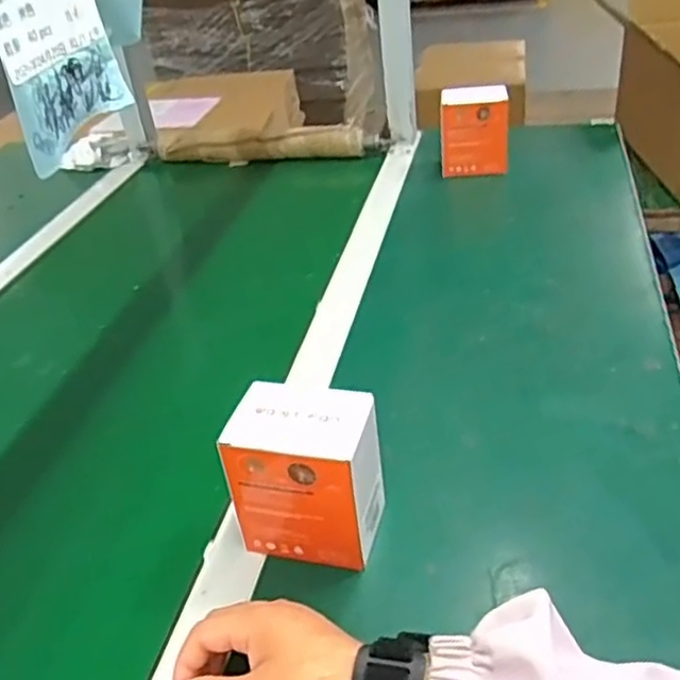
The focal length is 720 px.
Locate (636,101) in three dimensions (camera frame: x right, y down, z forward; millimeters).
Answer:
(594, -477, 1445)

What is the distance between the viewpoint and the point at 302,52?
8.867 feet

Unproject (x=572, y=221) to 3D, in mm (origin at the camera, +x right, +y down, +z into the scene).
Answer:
(277, -141, 860)

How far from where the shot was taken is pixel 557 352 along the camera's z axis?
656 mm

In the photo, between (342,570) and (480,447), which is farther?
(480,447)

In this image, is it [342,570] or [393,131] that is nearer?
[342,570]

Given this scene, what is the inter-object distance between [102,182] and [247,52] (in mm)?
1719

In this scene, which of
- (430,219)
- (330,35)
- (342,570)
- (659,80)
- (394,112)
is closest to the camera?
(342,570)

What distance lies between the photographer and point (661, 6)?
5.552ft

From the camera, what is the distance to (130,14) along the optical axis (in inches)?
14.74

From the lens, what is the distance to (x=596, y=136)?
3.482ft

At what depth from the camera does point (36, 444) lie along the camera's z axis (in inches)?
24.83

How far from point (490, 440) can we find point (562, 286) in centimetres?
23.7

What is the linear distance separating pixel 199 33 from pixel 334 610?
259.4 centimetres

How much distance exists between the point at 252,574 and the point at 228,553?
2.2 cm

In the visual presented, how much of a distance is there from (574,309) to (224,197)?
571 millimetres

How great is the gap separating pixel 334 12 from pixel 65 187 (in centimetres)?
178.5

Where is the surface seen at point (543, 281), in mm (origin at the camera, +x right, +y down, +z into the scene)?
(211, -61, 750)

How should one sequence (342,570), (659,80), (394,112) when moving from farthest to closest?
(659,80) → (394,112) → (342,570)

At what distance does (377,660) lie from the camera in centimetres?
35.8

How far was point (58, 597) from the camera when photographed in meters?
0.52

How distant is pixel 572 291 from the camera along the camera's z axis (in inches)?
28.66

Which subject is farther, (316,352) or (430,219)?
(430,219)
